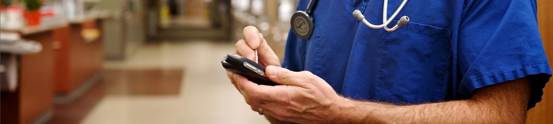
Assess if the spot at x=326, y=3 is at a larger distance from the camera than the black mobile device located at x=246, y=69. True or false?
true
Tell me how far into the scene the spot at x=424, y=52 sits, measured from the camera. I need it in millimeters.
roughly 1213 mm
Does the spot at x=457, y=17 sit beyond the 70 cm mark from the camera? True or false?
true
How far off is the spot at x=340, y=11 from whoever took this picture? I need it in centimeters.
roughly 134.7 cm
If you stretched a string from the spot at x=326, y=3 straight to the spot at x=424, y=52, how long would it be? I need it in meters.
roughly 0.256 m
